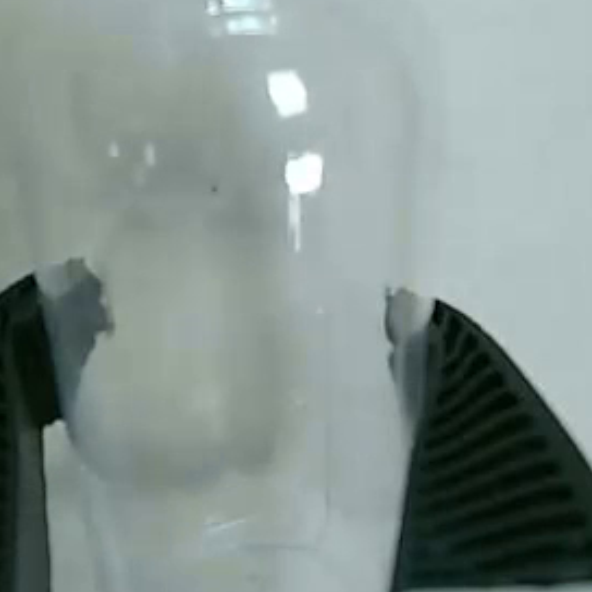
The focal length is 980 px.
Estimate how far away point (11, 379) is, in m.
0.115
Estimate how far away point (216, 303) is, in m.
0.146
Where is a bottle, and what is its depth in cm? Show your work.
Position in the image: (225, 149)
Edge pixels: (35, 238), (414, 238)
Apparent span = 414 - 35 = 379 px
True span: about 5.7 cm
Depth = focal length * true span / apparent span = 980 * 5.7 / 379 = 14.7 cm
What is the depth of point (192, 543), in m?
0.158
